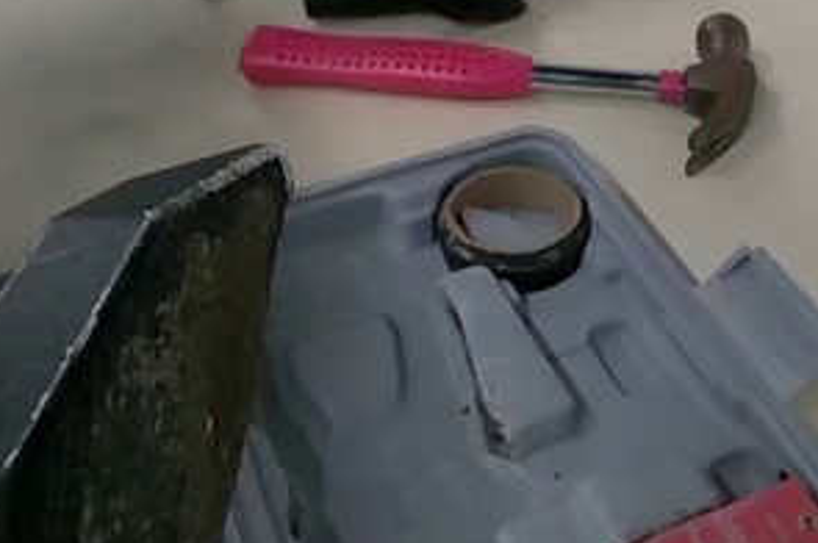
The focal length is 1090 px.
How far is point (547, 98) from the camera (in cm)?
38.6
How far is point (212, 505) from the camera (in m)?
0.080
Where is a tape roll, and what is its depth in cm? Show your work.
Position in the image: (514, 223)
Endpoints: (443, 200), (582, 248)
Size in pixels = sqrt((582 - 443)**2 + (248 - 200)**2) = 147 px
Actual size ~ 4.3 cm
Distance = focal length * actual size / size in pixels = 1090 * 4.3 / 147 = 31.9 cm
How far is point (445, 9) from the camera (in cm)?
41.7
